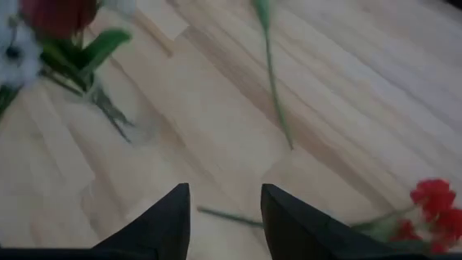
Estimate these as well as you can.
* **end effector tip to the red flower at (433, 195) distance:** 30.5 cm
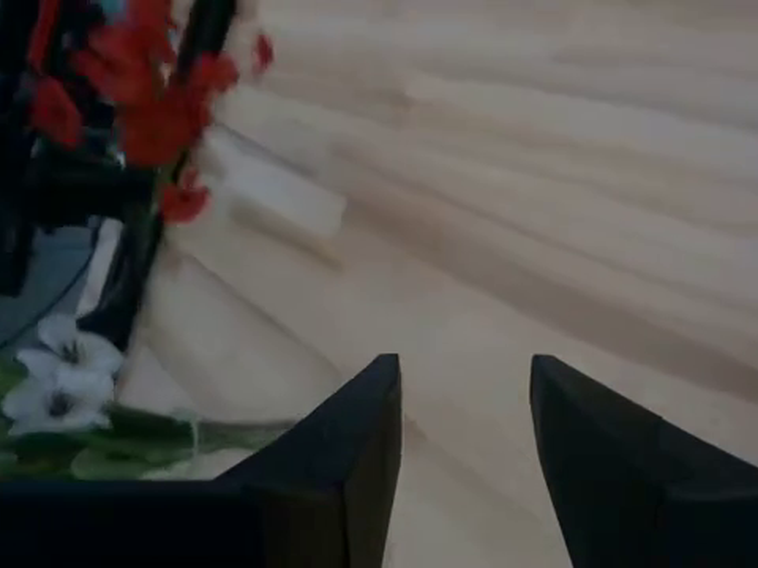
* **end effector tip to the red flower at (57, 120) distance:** 44.1 cm
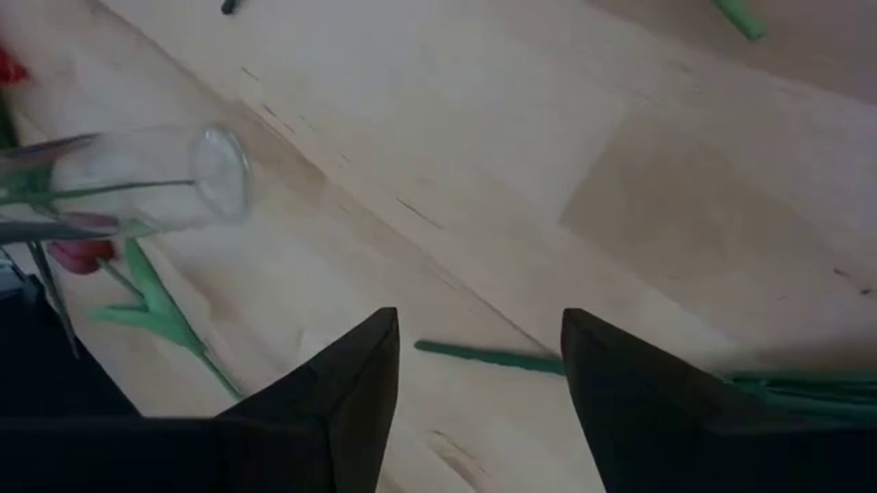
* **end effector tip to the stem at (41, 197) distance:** 21.2 cm
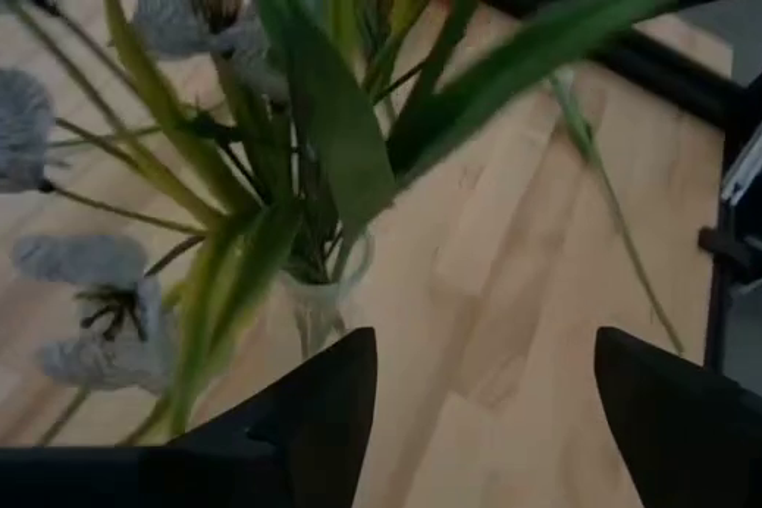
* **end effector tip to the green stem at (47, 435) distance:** 28.9 cm
